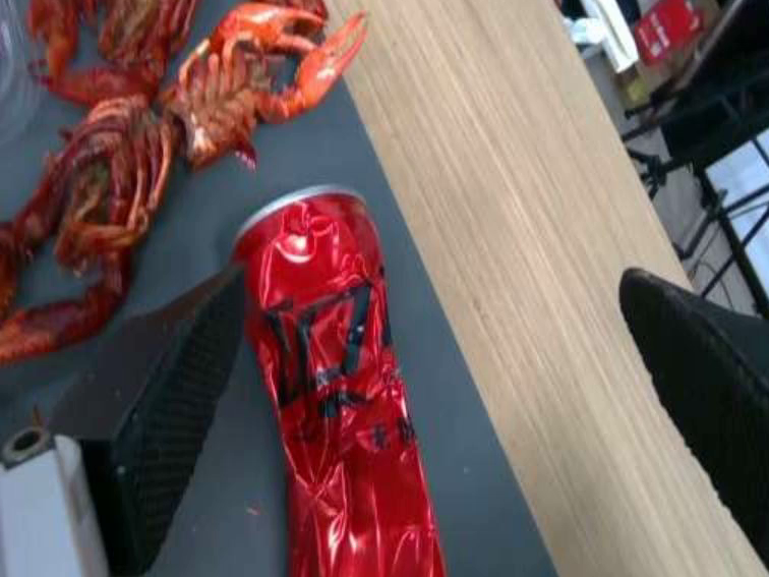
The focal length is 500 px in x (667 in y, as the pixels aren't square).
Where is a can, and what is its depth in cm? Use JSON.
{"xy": [345, 405], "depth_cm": 16.5}
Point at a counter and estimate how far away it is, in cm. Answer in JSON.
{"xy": [513, 232], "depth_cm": 30.6}
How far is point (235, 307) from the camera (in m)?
0.118
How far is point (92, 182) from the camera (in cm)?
17.0
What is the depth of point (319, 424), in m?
0.164
